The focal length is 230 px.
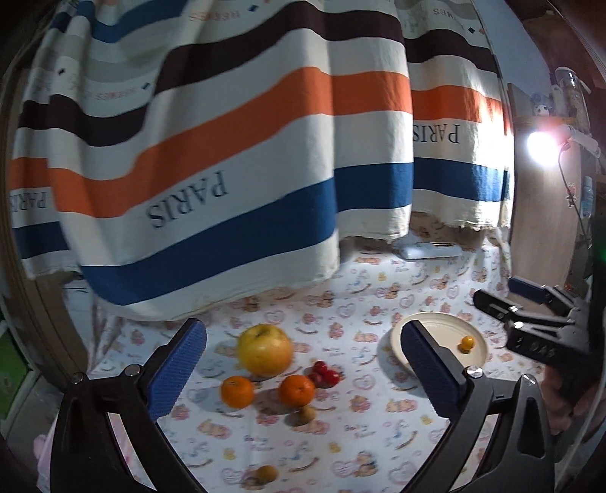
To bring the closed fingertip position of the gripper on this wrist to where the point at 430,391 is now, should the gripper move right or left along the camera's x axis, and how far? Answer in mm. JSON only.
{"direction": "right", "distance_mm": 51}

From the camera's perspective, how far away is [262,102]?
24.3cm

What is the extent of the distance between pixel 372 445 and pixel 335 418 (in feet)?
0.217

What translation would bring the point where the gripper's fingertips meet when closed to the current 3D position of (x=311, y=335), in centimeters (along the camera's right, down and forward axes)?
(1.8, 11.9, 28.4)

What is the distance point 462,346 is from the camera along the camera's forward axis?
0.328 m

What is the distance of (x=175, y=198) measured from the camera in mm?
279

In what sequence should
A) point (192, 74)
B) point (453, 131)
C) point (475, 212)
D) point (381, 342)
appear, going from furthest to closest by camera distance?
point (381, 342) → point (475, 212) → point (453, 131) → point (192, 74)

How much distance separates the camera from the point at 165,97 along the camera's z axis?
0.205 meters

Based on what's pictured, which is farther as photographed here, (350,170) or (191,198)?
(350,170)

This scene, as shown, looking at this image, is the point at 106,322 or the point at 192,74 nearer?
the point at 192,74

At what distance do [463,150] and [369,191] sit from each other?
7.78 inches

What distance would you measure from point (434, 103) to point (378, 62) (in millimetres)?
153

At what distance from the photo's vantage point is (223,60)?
225mm

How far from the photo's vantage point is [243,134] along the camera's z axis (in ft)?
0.861

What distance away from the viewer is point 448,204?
13.73 inches

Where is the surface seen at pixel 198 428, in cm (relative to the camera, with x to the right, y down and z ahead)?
(-14.2, 24.1, 22.9)

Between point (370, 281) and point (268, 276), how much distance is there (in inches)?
7.55

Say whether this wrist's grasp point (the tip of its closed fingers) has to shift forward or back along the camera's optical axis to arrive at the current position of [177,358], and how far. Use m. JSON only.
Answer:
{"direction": "back", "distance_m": 0.052}

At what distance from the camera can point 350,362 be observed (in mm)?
359

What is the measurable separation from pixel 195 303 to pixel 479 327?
60.6 centimetres

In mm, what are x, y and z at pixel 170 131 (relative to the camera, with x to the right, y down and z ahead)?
(-169, -156, 234)

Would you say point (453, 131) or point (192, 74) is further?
point (453, 131)

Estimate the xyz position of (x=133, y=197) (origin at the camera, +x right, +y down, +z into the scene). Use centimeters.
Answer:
(-22.3, -7.4, 24.4)

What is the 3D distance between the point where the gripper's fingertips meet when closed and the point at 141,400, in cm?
9.6

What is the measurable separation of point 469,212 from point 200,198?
435 mm

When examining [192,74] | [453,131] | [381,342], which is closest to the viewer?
[192,74]

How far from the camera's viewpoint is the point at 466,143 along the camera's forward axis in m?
0.287
